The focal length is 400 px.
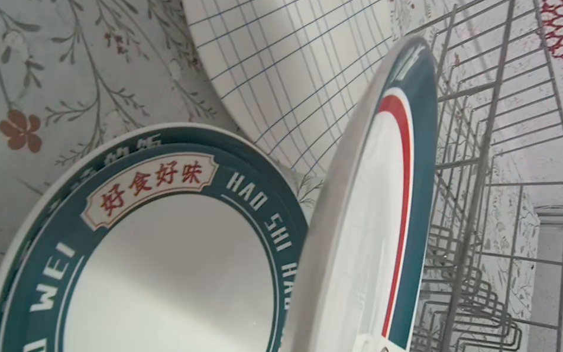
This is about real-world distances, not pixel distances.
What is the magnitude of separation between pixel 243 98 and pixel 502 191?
596mm

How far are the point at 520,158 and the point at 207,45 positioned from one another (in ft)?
2.55

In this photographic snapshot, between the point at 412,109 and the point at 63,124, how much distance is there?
0.551ft

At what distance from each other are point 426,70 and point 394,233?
77 millimetres

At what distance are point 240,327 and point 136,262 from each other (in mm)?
84

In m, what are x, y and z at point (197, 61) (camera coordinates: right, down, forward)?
(-0.055, -0.070, 0.261)

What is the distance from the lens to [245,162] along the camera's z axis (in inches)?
9.55

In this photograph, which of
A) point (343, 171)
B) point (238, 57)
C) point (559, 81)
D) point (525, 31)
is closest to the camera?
point (343, 171)

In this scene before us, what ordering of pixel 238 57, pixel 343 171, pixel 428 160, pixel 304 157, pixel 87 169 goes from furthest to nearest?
pixel 304 157, pixel 238 57, pixel 428 160, pixel 87 169, pixel 343 171

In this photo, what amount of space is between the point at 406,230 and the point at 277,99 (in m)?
0.14

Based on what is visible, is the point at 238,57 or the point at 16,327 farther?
the point at 238,57

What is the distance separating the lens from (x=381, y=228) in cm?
18.8

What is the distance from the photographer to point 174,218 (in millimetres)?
225

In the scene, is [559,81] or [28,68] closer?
[28,68]

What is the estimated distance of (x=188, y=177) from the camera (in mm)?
223

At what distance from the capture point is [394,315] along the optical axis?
209 mm

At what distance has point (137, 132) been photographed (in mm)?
192

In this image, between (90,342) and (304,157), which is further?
(304,157)

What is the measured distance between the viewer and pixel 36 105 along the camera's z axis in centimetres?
19.2

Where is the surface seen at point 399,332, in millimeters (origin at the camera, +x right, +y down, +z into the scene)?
(63, 80, 213)

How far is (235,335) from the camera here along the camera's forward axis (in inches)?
9.96

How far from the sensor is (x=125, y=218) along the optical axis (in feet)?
0.66

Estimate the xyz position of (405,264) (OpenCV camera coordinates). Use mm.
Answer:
(66, 45, 214)
